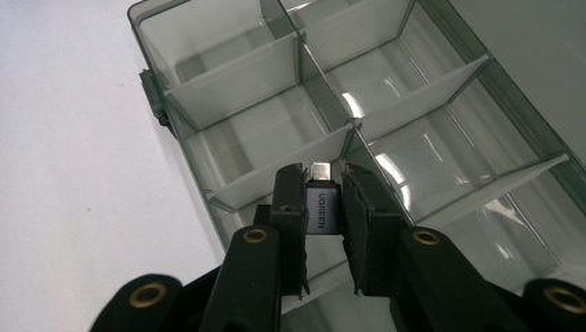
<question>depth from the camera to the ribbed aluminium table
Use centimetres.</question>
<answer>not found</answer>
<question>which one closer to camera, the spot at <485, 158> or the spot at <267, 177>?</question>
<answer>the spot at <267, 177></answer>
